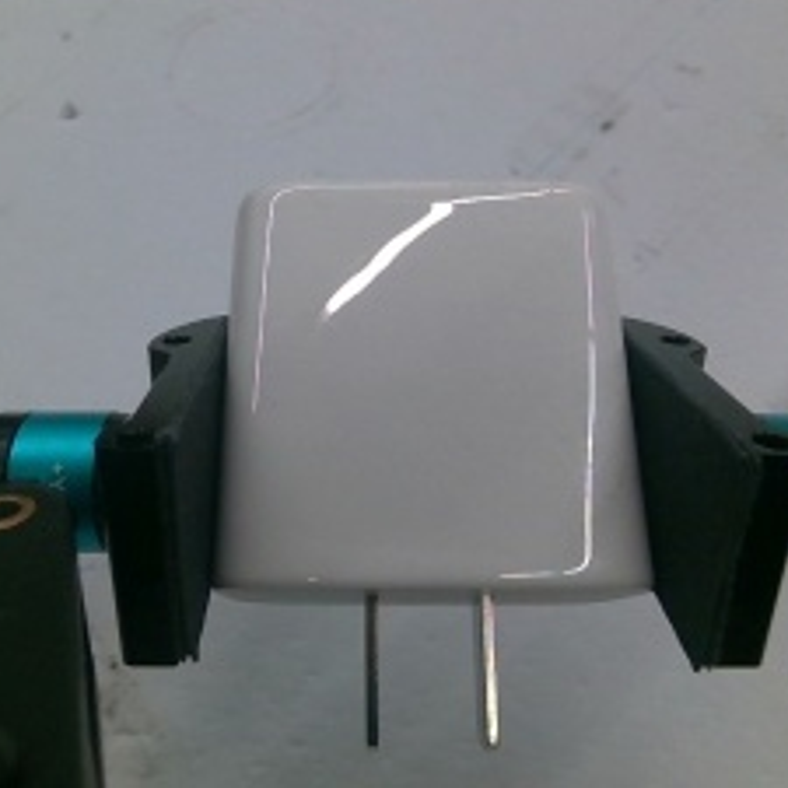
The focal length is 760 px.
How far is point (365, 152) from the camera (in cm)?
20.6
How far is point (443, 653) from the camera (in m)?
0.148
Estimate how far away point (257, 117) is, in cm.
21.5
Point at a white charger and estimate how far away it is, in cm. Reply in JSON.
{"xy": [429, 474], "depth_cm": 8.8}
